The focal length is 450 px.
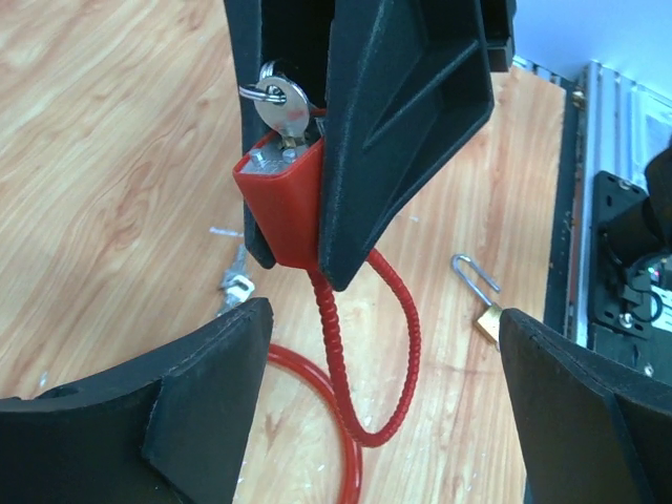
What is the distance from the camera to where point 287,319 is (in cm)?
36.1

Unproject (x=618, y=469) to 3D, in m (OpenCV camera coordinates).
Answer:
(0.045, 0.035, 0.066)

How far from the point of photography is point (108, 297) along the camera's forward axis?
342 millimetres

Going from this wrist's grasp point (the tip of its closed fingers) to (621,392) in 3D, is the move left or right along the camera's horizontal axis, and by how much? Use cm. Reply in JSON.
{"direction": "right", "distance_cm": 3.3}

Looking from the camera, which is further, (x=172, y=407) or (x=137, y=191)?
(x=137, y=191)

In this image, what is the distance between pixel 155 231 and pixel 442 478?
29.1 cm

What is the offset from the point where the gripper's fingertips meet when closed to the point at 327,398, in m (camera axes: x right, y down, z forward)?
(-0.022, 0.087, 0.186)

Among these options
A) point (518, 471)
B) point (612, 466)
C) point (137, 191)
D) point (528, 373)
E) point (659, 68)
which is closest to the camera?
point (612, 466)

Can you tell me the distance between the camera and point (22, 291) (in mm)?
333

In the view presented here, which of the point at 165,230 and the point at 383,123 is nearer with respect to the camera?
the point at 383,123

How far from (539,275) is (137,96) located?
410 mm

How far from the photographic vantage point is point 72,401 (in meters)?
0.071

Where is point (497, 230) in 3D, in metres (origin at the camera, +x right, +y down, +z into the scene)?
(0.163, -0.022, 0.444)

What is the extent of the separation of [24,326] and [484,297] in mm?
351

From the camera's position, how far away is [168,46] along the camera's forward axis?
45.5cm

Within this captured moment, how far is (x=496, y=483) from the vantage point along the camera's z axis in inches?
13.26

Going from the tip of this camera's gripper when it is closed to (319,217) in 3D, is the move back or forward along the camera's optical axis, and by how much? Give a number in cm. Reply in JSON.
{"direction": "back", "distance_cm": 3.4}

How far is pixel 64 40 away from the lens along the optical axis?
1.415 ft

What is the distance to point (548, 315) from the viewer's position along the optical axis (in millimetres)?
425

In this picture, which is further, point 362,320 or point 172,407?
point 362,320

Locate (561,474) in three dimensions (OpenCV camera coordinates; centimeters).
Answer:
(4.7, 4.7, 8.9)

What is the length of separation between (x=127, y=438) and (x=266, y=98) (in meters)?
0.078

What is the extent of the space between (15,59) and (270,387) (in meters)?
0.351

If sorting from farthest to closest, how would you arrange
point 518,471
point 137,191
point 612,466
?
point 137,191, point 518,471, point 612,466

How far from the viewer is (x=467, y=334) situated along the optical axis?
0.387m

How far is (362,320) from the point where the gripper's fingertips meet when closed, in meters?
0.228

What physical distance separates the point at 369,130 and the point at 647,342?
1.463 ft
